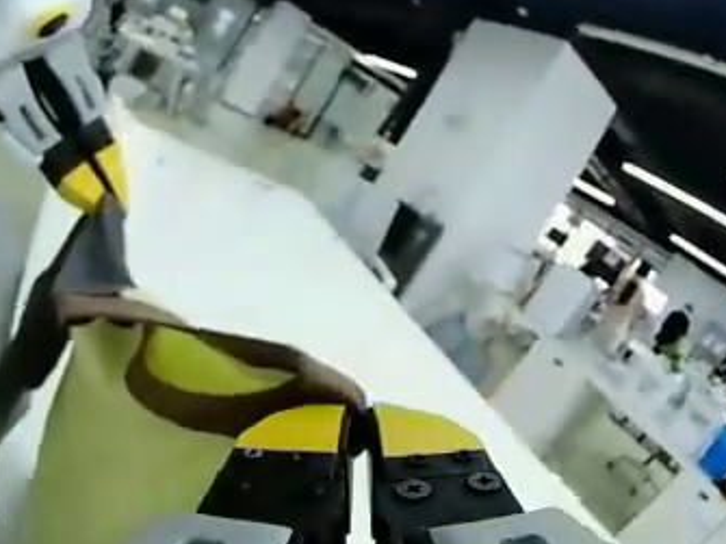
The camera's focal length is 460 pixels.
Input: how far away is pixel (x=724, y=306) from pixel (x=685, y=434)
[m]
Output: 5.286m
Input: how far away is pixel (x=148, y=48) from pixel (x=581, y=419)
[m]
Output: 6.004m
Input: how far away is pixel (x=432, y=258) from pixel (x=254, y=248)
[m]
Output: 2.005m
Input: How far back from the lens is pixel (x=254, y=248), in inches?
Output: 54.5in
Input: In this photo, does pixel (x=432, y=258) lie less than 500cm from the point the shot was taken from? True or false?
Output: true
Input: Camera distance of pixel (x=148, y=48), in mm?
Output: 4858mm
